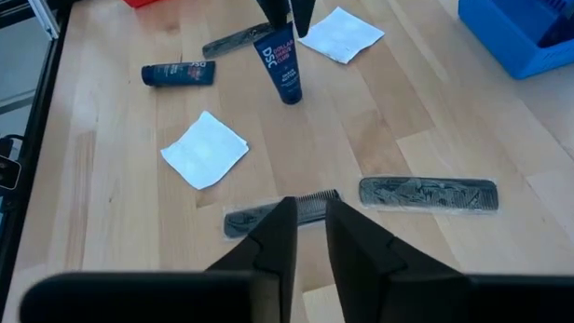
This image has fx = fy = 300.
> As seen in the photo, which lies farther from the camera: pixel x=276, y=161 or pixel x=224, y=67?
pixel x=224, y=67
> How far from the camera would you say pixel x=252, y=118 is? (Unit: m)
0.388
> Where along the depth axis is pixel x=474, y=137, counting from the camera? (Unit: m)
0.316
> how far away is pixel x=411, y=101 from the camera in this shot
(Unit: m)
0.351
